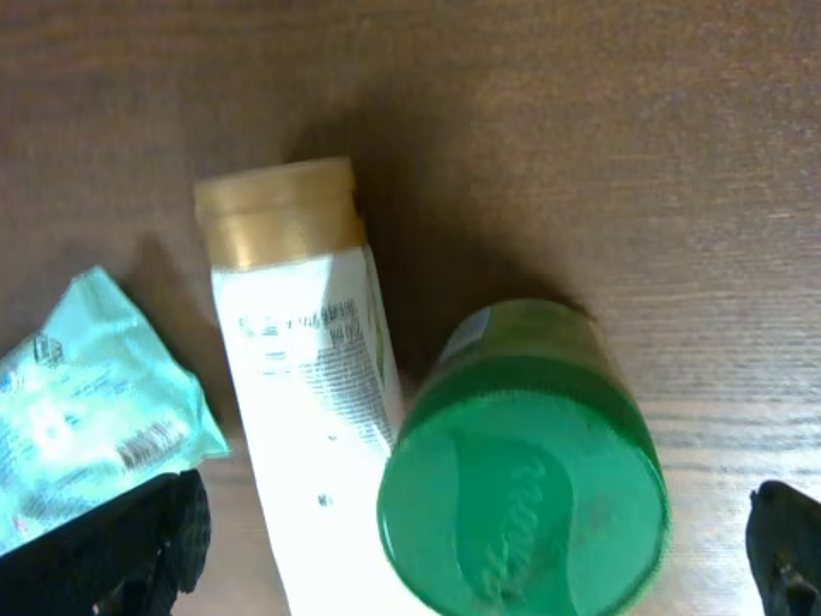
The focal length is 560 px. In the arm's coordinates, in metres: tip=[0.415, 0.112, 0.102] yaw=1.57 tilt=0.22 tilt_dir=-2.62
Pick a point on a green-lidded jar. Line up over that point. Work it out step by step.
Green-lidded jar: at (522, 452)
Where the gripper would land: (478, 439)
Error right in the image ≈ 0.010 m
Error up in the image ≈ -0.003 m
Image right, in the arm's axes = (cos(yaw), sin(yaw)) = (cos(1.57), sin(1.57)) = (0.001, 1.000)
Image up, in the arm's axes = (-sin(yaw), cos(yaw)) = (-1.000, 0.001)
Move = error right × image right + error up × image up = 0.010 × (0.001, 1.000) + (-0.003) × (-1.000, 0.001) = (0.003, 0.010) m
Target = tip + move = (0.415, 0.112) + (0.003, 0.010) = (0.418, 0.122) m
Distance to move = √(0.003² + 0.010²) = 0.010 m
Lined up before moving (within 0.02 m)? 0.010 < 0.02, so yes
